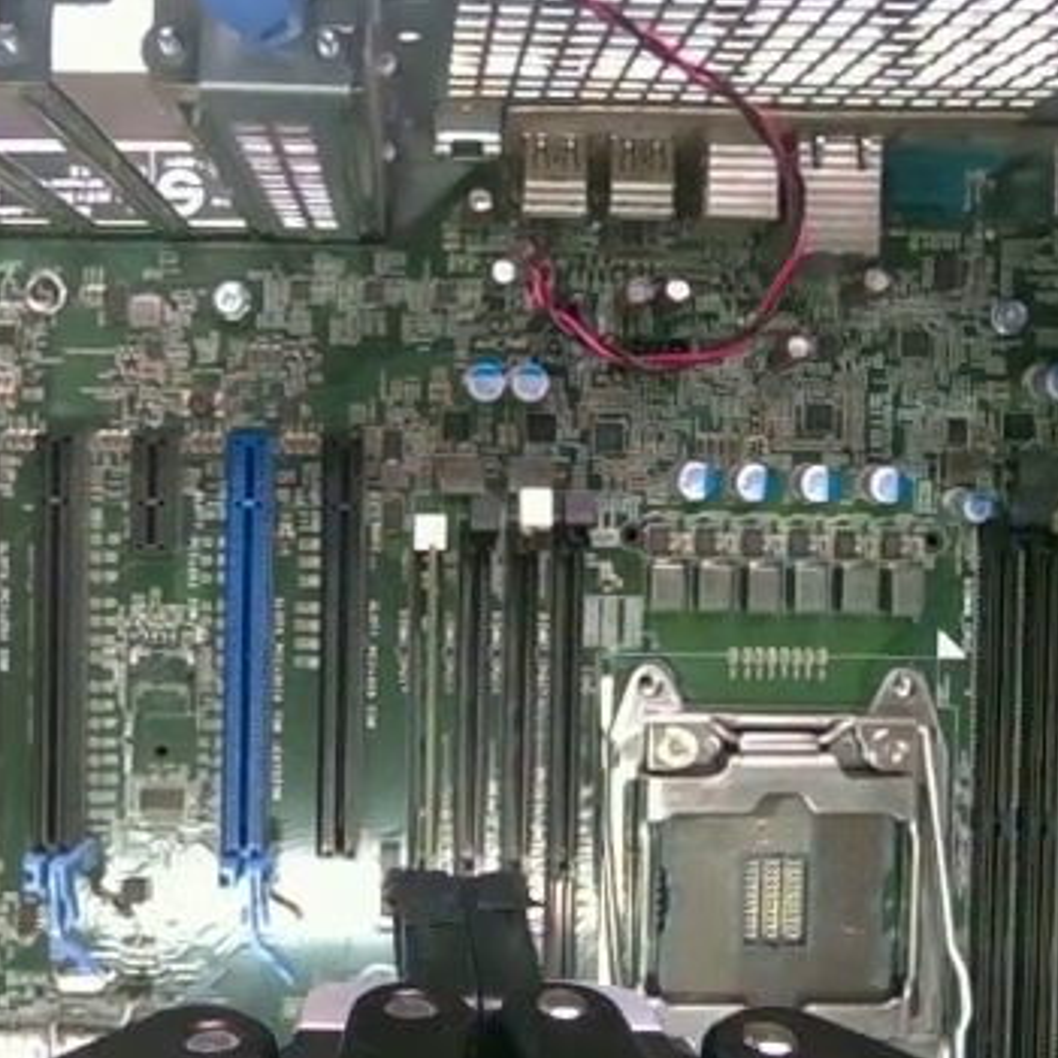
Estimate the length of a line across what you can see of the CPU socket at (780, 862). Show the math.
Physical size ≈ 7.6 cm
Edge pixels: (603, 858), (944, 866)
Size in pixels = sqrt((944 - 603)^2 + (866 - 858)^2) = 341 px
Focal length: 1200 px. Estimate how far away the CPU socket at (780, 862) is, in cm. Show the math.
Depth = focal length * physical size / size in pixels = 1200 * 7.6 / 341 = 26.7 cm
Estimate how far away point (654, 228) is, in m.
0.261
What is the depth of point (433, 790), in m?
0.262
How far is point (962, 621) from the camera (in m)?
0.262
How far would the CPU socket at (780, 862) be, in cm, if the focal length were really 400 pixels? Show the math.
Depth = focal length * physical size / size in pixels = 400 * 7.6 / 341 = 8.9 cm
